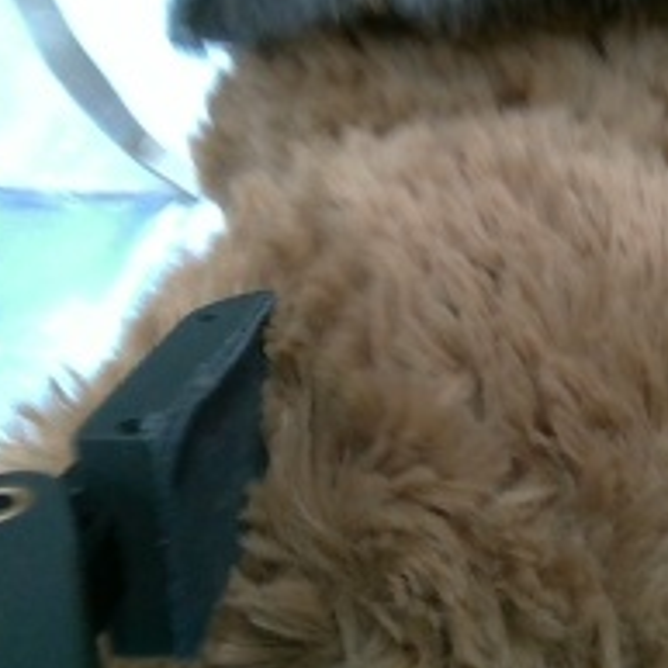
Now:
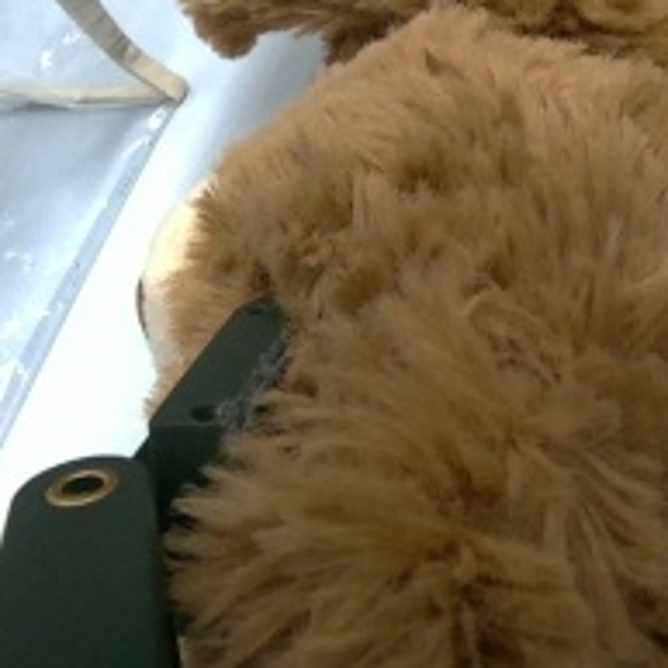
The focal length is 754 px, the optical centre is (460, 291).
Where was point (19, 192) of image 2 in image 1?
[15, 298]
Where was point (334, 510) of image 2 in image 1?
moved
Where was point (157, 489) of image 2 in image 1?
on the gripper
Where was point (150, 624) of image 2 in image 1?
on the gripper
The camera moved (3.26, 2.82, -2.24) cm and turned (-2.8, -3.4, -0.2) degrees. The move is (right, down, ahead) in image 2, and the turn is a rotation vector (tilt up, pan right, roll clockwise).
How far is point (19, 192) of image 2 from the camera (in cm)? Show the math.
In image 1: (15, 298)
Lens distortion: small
With the camera's turn undone = (15, 298) rotated by (2.8, 3.4, 0.2) degrees = (73, 260)
Disparity in y = 260 - 192 = 68 px
Pixels from centre = 260 - 291 = -31 px
Depth = (focal length * move down - pixels from centre * move ahead) / disparity = (754 * 2.82 - (-31) * (-2.24)) / 68 = (2126.28 - 69.44) / 68 = 2056.84 / 68 = 30.2 cm
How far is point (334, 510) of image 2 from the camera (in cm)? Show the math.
In image 1: it moved, so can't triangulate
Estimated depth ≈ 6.5 cm
